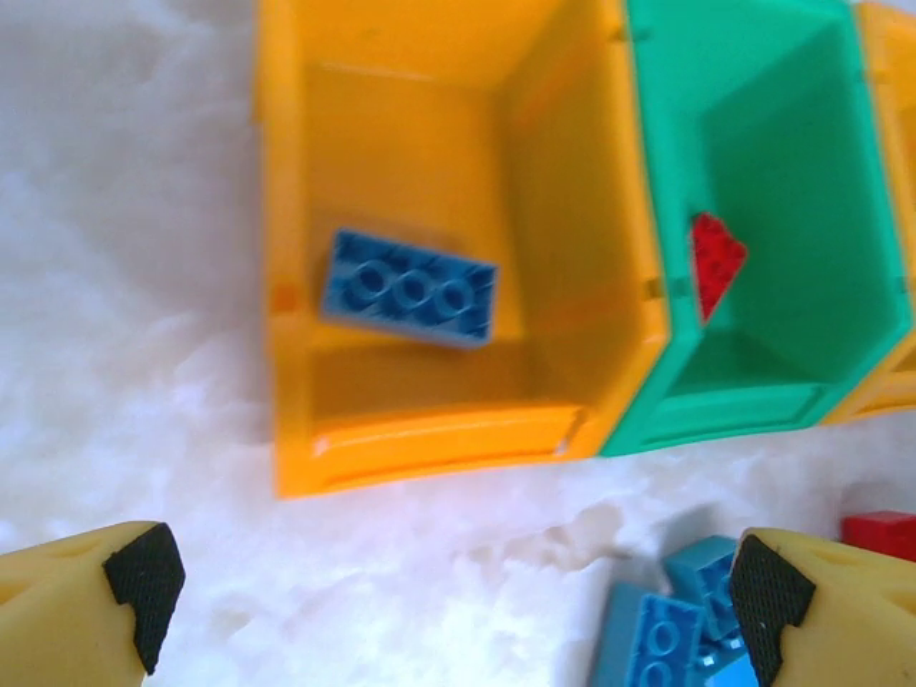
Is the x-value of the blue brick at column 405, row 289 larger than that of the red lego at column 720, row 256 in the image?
no
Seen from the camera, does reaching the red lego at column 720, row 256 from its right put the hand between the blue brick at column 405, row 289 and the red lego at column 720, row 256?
no
